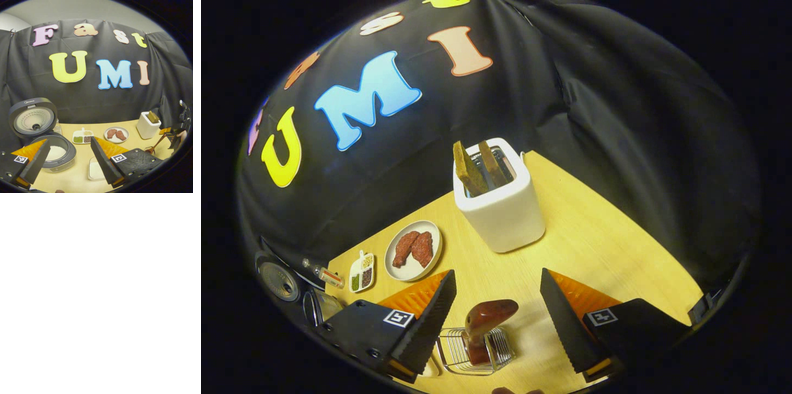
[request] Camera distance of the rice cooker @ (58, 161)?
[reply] 0.244 metres
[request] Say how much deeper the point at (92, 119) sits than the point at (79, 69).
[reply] 0.154 metres
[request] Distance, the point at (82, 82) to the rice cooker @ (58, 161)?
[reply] 0.750 metres
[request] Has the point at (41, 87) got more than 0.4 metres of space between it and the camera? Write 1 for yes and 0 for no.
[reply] 1
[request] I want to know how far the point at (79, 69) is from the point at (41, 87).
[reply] 0.450 metres
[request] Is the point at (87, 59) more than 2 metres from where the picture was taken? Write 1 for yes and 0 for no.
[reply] 0
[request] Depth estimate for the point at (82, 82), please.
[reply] 0.821 metres
